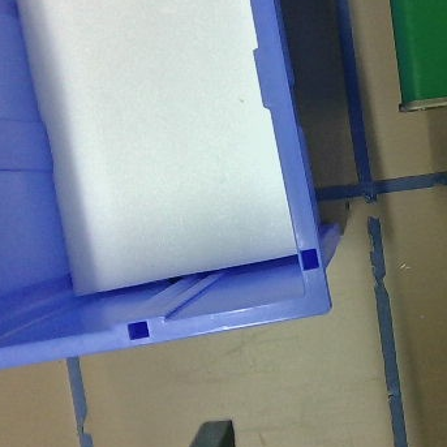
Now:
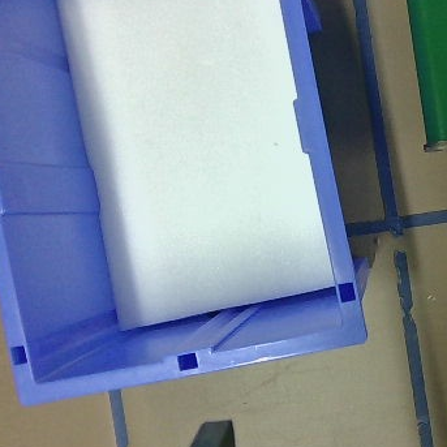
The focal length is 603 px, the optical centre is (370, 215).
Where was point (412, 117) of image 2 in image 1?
[389, 76]
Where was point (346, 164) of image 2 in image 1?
[317, 125]
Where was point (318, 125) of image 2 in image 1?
[280, 78]
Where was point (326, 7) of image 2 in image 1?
out of view
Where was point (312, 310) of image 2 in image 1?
[276, 278]
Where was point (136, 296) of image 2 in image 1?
[92, 260]
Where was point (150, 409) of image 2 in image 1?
[110, 378]
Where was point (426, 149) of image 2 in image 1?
[401, 109]
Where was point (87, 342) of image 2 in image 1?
[37, 307]
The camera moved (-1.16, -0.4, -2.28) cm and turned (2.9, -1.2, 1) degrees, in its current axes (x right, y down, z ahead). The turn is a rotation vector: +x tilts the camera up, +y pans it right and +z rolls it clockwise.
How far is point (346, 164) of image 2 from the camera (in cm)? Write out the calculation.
In image 1: (317, 125)
Lens distortion: small
Corrected for the turn = (317, 125) rotated by (-2.9, 1.2, -1) degrees = (329, 157)
Disparity in x = 329 - 346 = -17 px
Pixels from centre = 329 - 370 = -41 px
Depth = (focal length · move right - pixels from centre · move ahead) / disparity = (603 · (-1.16) - (-41) · (-2.28)) / (-17) = (-699.48 - 93.48) / (-17) = -792.96 / (-17) = 46.6 cm
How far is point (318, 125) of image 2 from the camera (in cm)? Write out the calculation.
In image 1: (280, 78)
Lens distortion: small
Corrected for the turn = (280, 78) rotated by (-2.9, 1.2, -1) degrees = (292, 112)
Disparity in x = 292 - 318 = -26 px
Pixels from centre = 292 - 370 = -78 px
Depth = (focal length · move right - pixels from centre · move ahead) / disparity = (603 · (-1.16) - (-78) · (-2.28)) / (-26) = (-699.48 - 177.84) / (-26) = -877.32 / (-26) = 33.7 cm
